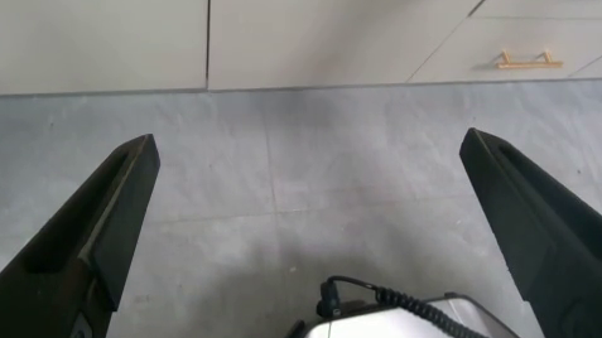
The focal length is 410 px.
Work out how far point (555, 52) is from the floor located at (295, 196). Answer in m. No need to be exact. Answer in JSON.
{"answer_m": 0.61}
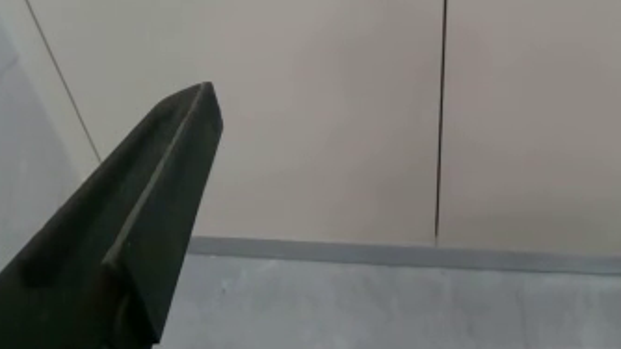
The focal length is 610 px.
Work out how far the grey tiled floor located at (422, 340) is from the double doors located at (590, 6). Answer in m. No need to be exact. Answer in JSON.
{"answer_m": 0.48}
